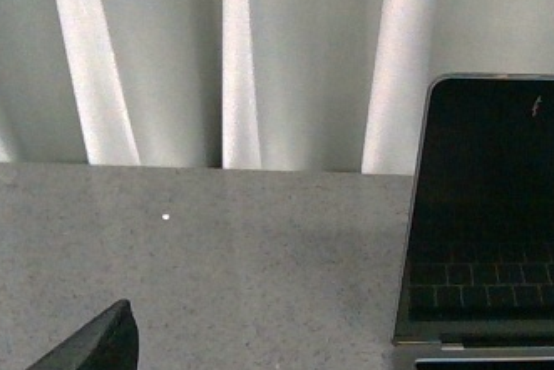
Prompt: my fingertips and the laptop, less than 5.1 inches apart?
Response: Nope

